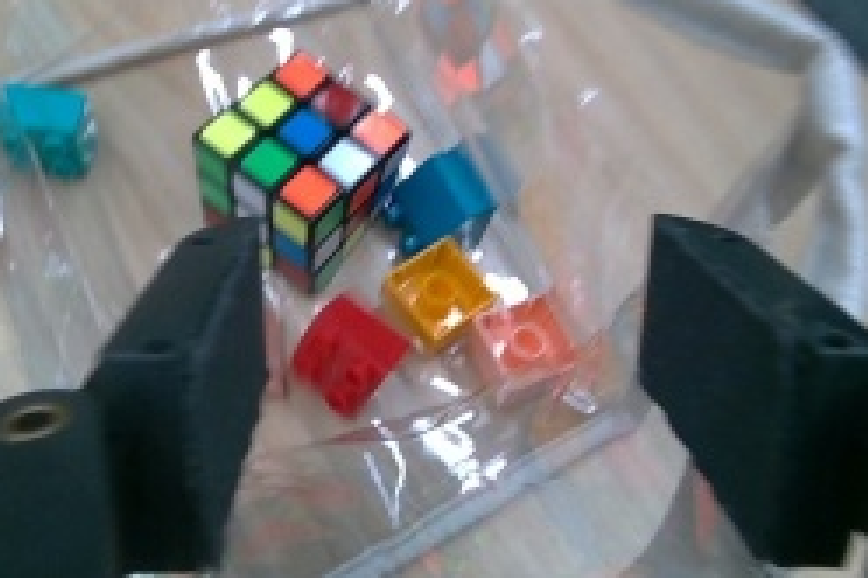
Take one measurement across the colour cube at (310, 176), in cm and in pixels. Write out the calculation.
Actual size ≈ 6.5 cm
Edges: (222, 114), (368, 217)
Size in pixels = √((368 - 222)² + (217 - 114)²) = 179 px
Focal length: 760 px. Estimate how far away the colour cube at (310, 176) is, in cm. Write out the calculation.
Depth = focal length · actual size / size in pixels = 760 · 6.5 / 179 = 27.6 cm
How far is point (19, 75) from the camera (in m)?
0.335
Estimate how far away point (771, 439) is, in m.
0.072
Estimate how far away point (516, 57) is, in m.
0.383
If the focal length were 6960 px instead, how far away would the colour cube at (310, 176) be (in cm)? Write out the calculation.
Depth = focal length · actual size / size in pixels = 6960 · 6.5 / 179 = 252.7 cm
